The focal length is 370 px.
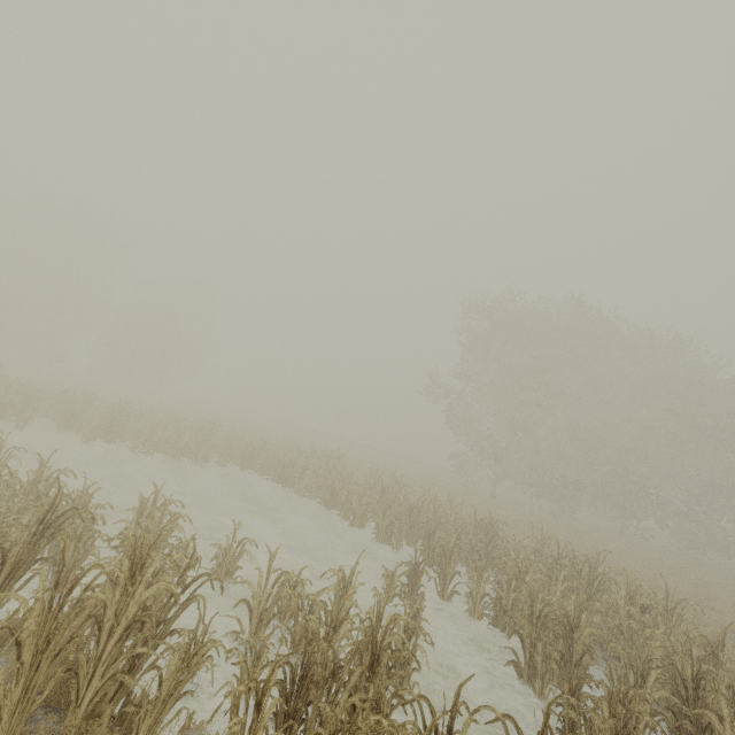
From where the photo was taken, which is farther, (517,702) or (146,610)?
(517,702)

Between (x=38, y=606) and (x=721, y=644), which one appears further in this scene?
(x=721, y=644)

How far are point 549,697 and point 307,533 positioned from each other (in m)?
8.54

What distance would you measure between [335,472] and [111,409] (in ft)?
36.7

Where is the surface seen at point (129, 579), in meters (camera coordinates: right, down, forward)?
(-2.59, 2.31, 4.00)

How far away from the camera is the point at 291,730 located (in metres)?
4.38

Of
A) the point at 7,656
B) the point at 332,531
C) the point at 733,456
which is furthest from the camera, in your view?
the point at 733,456

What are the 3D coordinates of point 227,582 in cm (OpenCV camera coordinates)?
(-288, 444, 757)

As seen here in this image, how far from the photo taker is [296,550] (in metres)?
11.6

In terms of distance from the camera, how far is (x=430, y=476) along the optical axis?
3497cm

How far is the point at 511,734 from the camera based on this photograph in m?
5.90

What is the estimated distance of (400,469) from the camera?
34.2 meters

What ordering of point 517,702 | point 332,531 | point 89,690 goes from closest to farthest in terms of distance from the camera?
point 89,690, point 517,702, point 332,531

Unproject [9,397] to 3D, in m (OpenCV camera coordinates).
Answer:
(-15.32, 1.30, 15.74)

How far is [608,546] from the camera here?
21.5 metres

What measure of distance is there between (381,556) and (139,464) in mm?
11488

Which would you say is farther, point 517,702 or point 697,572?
point 697,572

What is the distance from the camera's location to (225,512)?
1342cm

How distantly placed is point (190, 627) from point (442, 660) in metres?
5.01
